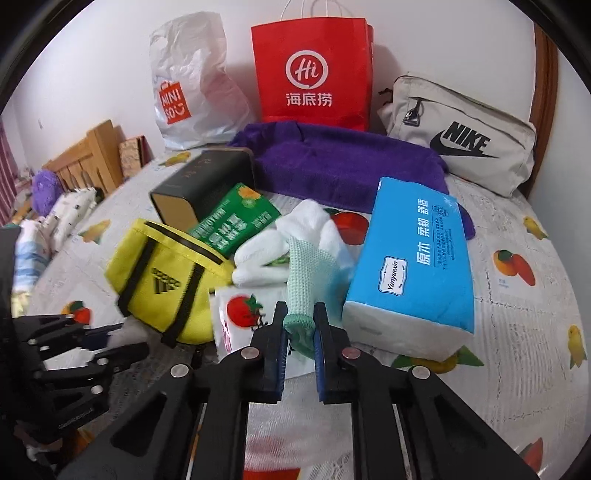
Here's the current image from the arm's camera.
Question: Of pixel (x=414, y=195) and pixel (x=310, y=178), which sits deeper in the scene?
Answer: Pixel (x=310, y=178).

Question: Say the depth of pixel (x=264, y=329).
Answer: ~95mm.

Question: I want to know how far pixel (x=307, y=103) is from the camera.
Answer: ~387mm.

